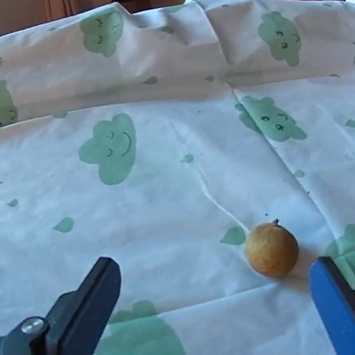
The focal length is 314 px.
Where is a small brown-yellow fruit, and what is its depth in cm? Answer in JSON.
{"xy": [271, 248], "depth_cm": 14.4}
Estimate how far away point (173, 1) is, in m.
2.087
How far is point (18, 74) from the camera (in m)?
0.236
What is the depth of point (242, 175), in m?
0.200
